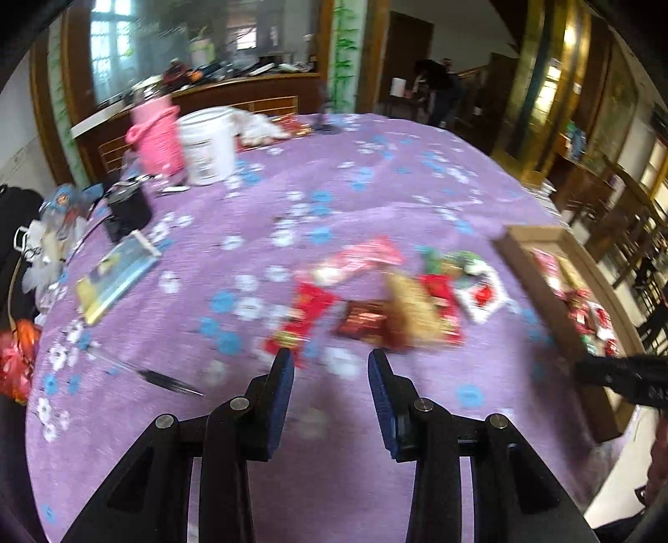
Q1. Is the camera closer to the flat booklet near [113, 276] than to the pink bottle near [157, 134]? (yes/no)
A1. Yes

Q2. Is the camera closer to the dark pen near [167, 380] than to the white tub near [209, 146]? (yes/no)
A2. Yes

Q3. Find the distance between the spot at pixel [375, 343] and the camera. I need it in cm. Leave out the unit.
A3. 19.5

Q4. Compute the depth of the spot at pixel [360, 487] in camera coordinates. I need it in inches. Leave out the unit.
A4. 5.1

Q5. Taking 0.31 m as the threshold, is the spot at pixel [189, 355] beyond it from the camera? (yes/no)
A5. No

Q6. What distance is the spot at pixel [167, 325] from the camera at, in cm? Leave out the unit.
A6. 19.0

